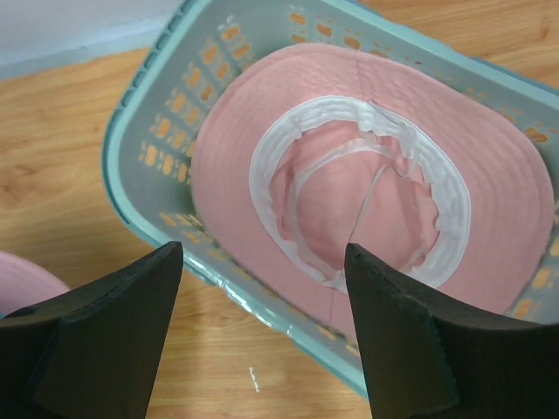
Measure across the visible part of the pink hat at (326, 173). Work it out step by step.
Real size ≈ 25.8 cm
Edge pixels: (210, 111), (528, 281)
Size in the image = √((528 - 210)² + (281 - 111)²) = 361 px
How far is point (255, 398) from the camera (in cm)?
35.5
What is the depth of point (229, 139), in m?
0.296
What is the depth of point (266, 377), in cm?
35.6
